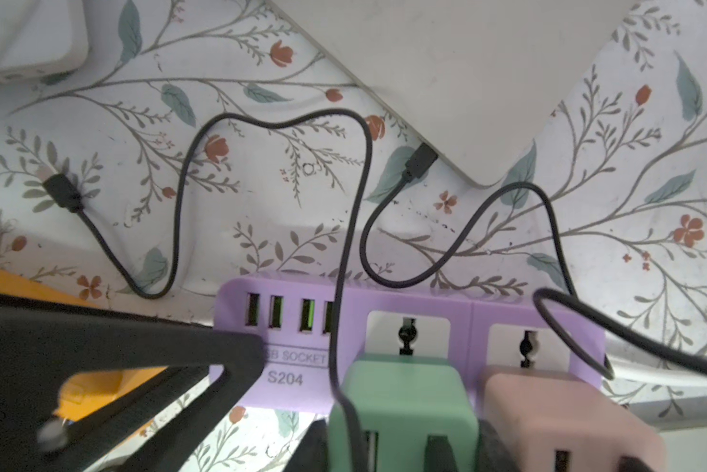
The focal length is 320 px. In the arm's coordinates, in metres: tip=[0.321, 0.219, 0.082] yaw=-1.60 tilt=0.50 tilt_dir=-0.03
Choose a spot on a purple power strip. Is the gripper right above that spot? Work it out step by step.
Purple power strip: pixel (291, 387)
Spot straight below the gripper: (402, 442)
Error right in the picture ≈ -0.045 m
Error up in the picture ≈ 0.004 m
Picture right, in the arm's axes = (cos(yaw), sin(yaw)) = (cos(-1.60), sin(-1.60)) = (-0.029, -1.000)
Picture up, in the arm's axes = (-sin(yaw), cos(yaw)) = (1.000, -0.029)
Move = error right × picture right + error up × picture up = -0.045 × (-0.029, -1.000) + 0.004 × (1.000, -0.029) = (0.005, 0.045) m
Target = tip + move = (0.321, 0.219) + (0.005, 0.045) = (0.326, 0.264) m
Length of the move = √(0.005² + 0.045²) = 0.045 m
Lined up (within 0.02 m)? 0.045 ≥ 0.02, so no
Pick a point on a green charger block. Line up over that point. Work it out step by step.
Green charger block: pixel (410, 399)
Spot straight below the gripper: (402, 442)
Error right in the picture ≈ 0.002 m
Error up in the picture ≈ 0.015 m
Picture right, in the arm's axes = (cos(yaw), sin(yaw)) = (cos(-1.60), sin(-1.60)) = (-0.029, -1.000)
Picture up, in the arm's axes = (-sin(yaw), cos(yaw)) = (1.000, -0.029)
Move = error right × picture right + error up × picture up = 0.002 × (-0.029, -1.000) + 0.015 × (1.000, -0.029) = (0.015, -0.002) m
Target = tip + move = (0.321, 0.219) + (0.015, -0.002) = (0.336, 0.217) m
Length of the move = √(0.015² + (-0.002)²) = 0.015 m
Lined up to begin with (within 0.02 m)? 0.015 < 0.02, so yes
